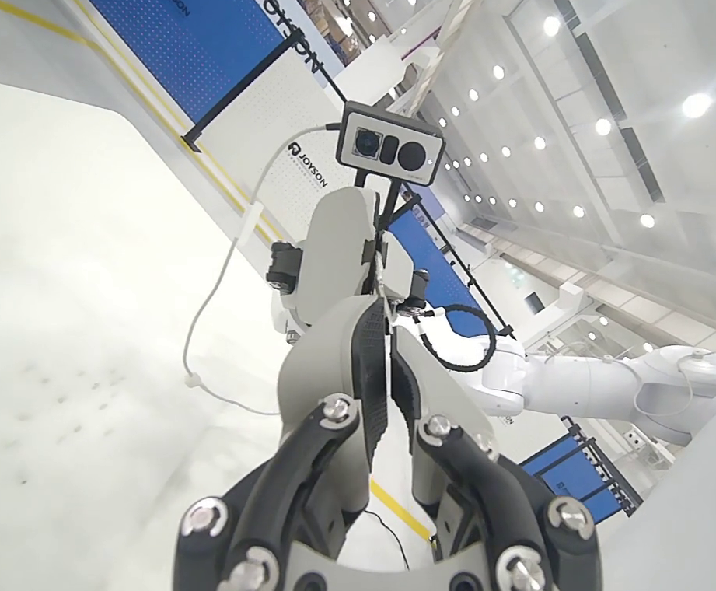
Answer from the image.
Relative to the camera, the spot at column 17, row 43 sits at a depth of 1.83 m.
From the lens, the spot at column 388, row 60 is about 5.14 m away.
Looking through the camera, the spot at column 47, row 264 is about 0.34 m away.
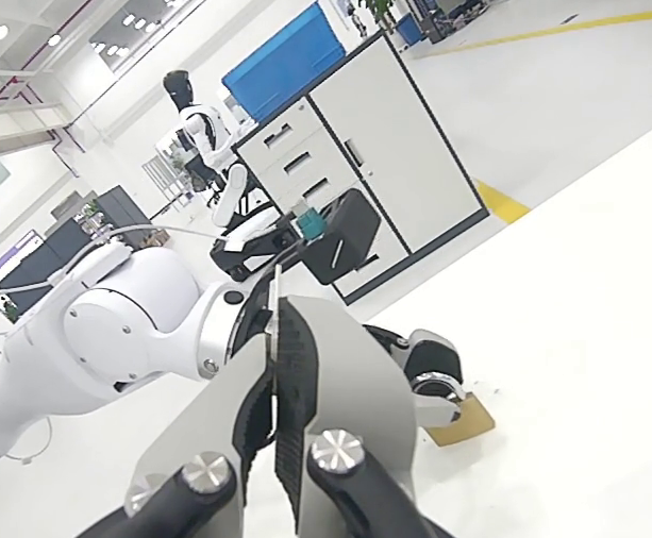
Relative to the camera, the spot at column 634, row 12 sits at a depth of 3.35 m.
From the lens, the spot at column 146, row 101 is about 5.71 m away.
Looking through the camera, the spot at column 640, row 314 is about 0.37 m away.
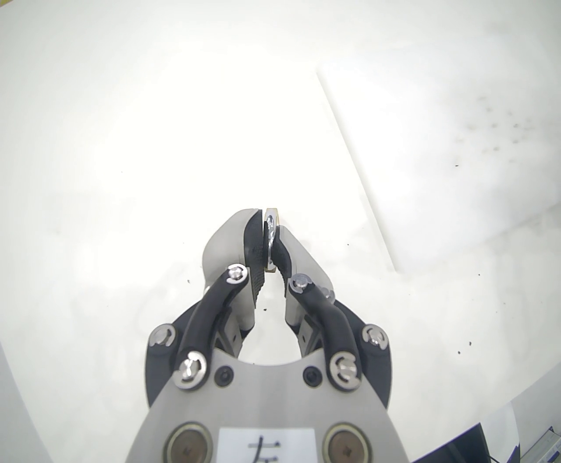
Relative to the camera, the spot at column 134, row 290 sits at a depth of 0.17 m.
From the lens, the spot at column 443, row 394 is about 0.18 m away.
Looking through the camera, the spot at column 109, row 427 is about 0.16 m away.
